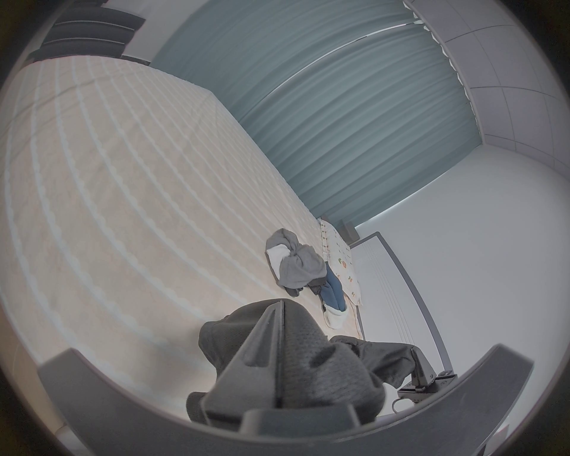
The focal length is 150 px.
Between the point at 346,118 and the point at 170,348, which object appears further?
the point at 346,118

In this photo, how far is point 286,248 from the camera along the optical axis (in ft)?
1.742

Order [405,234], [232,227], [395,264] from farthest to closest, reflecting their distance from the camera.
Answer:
[405,234] > [395,264] > [232,227]

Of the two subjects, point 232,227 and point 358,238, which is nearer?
point 232,227

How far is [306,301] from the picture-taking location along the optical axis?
1.771 feet

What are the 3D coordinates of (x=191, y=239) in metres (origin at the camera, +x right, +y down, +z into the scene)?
(-0.198, 0.024, 0.296)

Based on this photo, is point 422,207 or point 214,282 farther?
point 422,207

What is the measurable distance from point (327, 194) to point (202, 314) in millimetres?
1602

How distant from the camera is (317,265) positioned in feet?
1.727

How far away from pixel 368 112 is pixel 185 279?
1.780 metres

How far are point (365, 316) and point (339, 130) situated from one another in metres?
1.577

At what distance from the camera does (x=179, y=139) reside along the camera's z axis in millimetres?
401

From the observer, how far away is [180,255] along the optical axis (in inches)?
10.18

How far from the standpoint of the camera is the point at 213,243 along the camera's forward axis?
340 millimetres

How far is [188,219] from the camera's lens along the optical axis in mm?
313

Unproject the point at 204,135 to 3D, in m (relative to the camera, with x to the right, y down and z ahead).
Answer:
(-0.334, -0.381, 0.537)

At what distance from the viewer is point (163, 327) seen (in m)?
0.169

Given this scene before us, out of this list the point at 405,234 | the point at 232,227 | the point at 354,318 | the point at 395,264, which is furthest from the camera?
the point at 405,234

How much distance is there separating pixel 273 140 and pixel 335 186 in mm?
791

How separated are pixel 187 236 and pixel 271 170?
891mm

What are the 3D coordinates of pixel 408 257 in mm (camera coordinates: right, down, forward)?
(974, 238, 993)

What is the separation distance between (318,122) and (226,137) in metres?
0.969

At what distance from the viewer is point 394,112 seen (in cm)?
108.0
